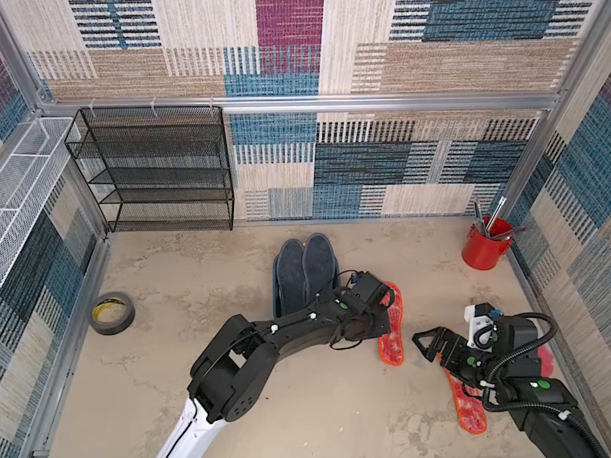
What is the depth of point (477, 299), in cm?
106.0
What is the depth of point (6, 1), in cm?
79.6
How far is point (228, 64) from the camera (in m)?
0.904
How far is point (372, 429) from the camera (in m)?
0.852
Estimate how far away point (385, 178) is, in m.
1.167
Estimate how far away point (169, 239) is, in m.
1.198
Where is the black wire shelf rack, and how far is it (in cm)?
(146, 165), 110.5 cm
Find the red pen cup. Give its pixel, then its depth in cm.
(488, 240), 104.4 cm
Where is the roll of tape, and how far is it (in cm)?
(111, 312), 104.2 cm
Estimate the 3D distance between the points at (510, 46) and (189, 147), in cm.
77.4
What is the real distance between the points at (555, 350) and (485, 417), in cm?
30.7
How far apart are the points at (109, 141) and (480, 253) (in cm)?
100.2
